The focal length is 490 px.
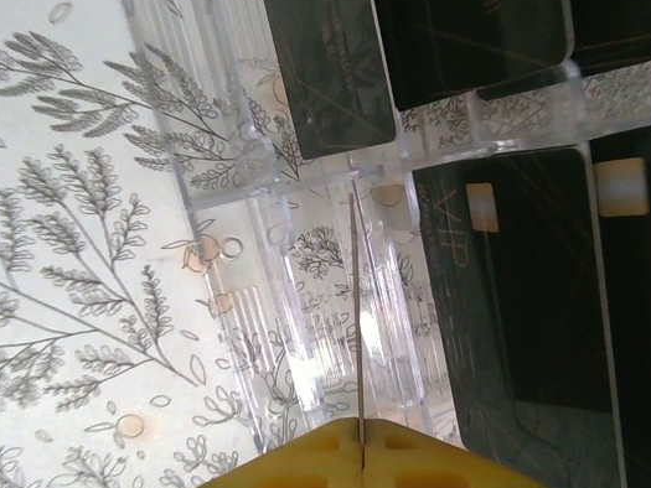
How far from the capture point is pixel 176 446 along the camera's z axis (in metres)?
0.176

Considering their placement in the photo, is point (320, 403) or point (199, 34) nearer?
point (199, 34)

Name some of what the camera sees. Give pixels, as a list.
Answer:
- clear plastic tray (241, 110)

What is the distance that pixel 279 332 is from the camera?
0.176 metres

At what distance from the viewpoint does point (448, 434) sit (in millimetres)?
190

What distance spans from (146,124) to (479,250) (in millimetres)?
112

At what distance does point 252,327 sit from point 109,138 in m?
0.078

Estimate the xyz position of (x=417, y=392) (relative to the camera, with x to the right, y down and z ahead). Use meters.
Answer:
(0.036, 0.058, 0.185)

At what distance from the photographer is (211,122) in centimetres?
16.2

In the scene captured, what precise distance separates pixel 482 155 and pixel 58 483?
17.8 cm

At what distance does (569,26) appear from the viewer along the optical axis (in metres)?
0.078

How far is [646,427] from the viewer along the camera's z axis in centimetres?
9.5

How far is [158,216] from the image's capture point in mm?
164

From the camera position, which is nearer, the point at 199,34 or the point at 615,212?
the point at 615,212

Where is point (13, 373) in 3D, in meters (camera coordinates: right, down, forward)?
(-0.103, 0.043, 0.164)

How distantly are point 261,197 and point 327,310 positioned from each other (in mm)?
47

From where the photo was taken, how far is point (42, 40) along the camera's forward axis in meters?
0.152

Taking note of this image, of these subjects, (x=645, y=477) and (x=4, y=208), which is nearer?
(x=645, y=477)
